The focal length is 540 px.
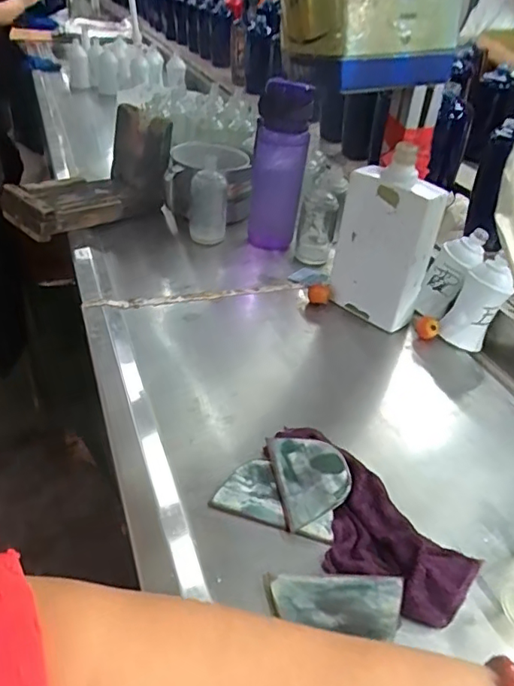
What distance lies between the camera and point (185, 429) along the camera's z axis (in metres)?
0.698

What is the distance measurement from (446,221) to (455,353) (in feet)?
1.003

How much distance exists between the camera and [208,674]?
209 mm

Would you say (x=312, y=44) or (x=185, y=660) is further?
(x=312, y=44)

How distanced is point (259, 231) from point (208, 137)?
0.282 m

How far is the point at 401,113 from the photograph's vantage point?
62.1cm

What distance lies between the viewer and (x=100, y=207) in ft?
2.688

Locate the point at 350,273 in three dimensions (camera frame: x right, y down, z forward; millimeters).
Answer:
(117, -87, 676)

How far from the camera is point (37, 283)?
128.5cm

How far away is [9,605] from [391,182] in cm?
53.5

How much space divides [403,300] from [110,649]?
0.531 metres

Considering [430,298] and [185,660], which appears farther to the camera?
[430,298]

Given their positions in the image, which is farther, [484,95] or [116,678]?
[484,95]

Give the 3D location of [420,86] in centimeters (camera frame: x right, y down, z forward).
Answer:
(18.1, -28.4, 59.9)

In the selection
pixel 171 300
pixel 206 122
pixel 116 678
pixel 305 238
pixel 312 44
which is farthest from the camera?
pixel 206 122

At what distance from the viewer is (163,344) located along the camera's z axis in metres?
0.661

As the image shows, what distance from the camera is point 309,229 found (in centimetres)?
81.0

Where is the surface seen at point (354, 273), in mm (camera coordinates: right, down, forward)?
(121, -87, 673)

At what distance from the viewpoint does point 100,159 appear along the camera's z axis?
4.883 ft

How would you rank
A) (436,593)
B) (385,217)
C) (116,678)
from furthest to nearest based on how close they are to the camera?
(385,217)
(436,593)
(116,678)

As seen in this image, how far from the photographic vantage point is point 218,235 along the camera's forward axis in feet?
2.652

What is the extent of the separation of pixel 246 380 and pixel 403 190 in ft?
0.969

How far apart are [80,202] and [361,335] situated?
0.473m
